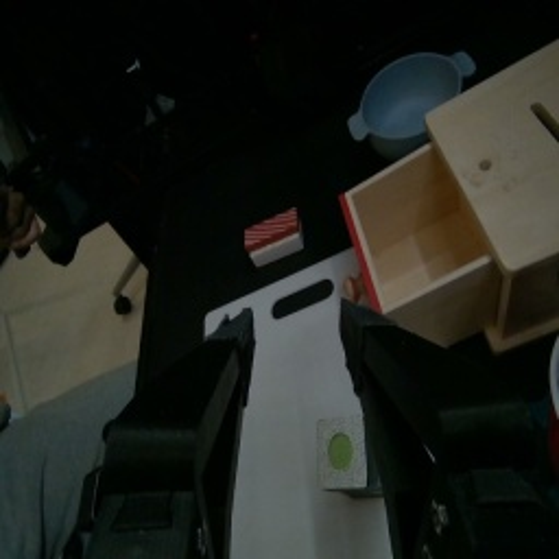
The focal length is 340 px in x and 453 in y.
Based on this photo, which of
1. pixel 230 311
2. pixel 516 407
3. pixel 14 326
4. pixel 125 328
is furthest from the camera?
pixel 14 326

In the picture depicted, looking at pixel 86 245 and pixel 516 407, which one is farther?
pixel 86 245

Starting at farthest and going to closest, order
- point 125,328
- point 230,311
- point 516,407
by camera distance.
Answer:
point 125,328 → point 230,311 → point 516,407

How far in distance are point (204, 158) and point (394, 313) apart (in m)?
0.509

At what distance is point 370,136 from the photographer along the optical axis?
46.1 centimetres

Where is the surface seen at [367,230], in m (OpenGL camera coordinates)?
(0.098, 0.043, -0.388)

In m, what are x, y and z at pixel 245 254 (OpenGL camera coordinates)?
(-0.054, 0.029, -0.511)

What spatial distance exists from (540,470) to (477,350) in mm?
85

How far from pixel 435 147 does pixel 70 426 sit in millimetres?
603

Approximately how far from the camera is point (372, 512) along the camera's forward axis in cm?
29.7

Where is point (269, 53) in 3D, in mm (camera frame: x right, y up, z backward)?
(-21, 298, -595)

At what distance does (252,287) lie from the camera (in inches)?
18.80

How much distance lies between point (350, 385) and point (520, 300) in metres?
0.160

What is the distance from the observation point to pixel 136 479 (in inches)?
2.72

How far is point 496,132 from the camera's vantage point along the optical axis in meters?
0.293

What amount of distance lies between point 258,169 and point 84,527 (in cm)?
44.8

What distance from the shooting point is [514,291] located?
262mm

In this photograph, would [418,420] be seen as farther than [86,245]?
No

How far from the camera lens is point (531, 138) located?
0.903 ft

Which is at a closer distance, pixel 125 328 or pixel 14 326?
pixel 125 328

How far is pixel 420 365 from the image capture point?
0.089 m

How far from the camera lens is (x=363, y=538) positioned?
0.291 meters

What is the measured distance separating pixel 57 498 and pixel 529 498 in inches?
24.40
